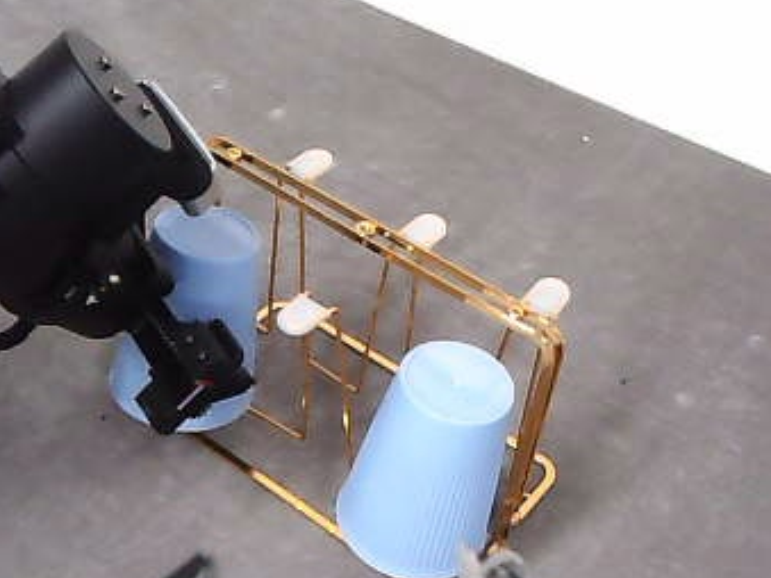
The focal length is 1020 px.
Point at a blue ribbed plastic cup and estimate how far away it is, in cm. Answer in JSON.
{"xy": [415, 504], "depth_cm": 48.7}
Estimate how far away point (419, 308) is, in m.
0.707
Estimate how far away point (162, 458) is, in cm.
61.0
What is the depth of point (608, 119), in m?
0.868
